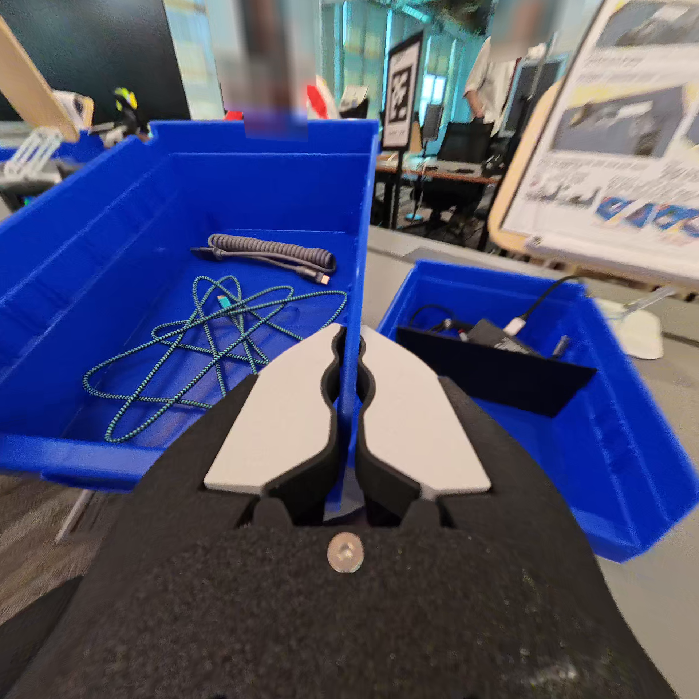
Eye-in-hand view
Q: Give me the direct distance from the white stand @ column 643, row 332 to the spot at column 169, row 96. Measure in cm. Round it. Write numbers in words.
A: four hundred thirty-eight centimetres
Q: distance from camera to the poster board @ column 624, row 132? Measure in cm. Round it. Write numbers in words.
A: thirty-six centimetres
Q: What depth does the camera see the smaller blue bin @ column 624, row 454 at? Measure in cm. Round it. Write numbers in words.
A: twenty-two centimetres
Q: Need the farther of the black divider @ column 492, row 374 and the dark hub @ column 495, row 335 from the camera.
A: the dark hub
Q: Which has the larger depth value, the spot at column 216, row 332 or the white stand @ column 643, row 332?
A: the white stand @ column 643, row 332
